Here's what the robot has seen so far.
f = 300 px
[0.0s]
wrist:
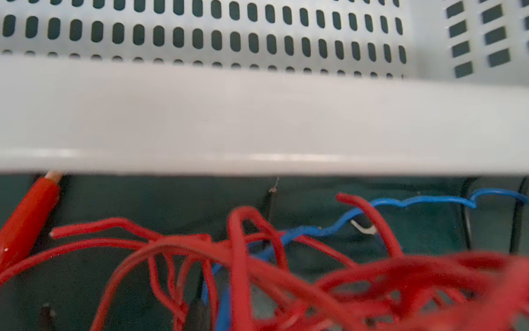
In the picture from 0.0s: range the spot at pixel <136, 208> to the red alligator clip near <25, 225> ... 0.045 m
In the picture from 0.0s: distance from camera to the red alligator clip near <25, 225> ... 0.106 m
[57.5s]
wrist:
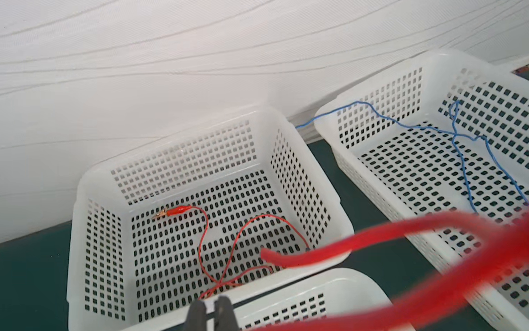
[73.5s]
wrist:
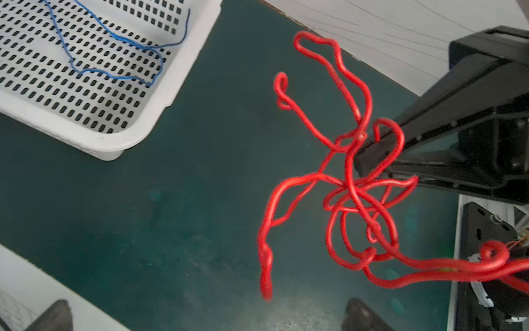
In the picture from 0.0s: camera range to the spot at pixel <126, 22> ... 0.131 m
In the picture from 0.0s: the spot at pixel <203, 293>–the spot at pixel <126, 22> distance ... 0.125 m
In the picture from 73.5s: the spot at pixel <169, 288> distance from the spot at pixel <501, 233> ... 0.427 m
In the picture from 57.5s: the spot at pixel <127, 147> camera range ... 0.466 m
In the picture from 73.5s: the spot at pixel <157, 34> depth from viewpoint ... 0.385 m
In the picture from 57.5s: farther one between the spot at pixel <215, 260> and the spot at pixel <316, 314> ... The spot at pixel <215, 260>
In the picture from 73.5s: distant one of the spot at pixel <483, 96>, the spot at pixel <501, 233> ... The spot at pixel <501, 233>
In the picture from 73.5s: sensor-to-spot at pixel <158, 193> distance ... 0.307 m
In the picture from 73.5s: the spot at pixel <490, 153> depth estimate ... 0.178 m
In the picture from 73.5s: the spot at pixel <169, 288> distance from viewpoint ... 0.275 m
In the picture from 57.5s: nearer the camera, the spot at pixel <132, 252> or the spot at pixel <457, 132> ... The spot at pixel <132, 252>
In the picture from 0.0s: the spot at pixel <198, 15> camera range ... 0.145 m
